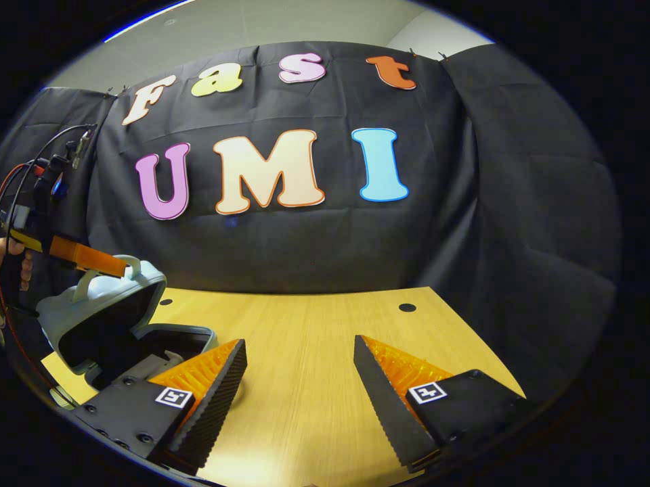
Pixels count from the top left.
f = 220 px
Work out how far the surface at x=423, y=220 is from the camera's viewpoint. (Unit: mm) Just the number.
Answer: 753
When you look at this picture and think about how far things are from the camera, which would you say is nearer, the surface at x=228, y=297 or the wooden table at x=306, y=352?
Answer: wooden table at x=306, y=352
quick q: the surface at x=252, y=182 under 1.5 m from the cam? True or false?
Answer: True.
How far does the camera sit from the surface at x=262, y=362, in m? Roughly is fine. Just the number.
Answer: 0.41
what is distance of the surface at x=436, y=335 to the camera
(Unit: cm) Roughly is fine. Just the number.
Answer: 48
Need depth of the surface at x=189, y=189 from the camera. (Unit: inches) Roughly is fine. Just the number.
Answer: 26
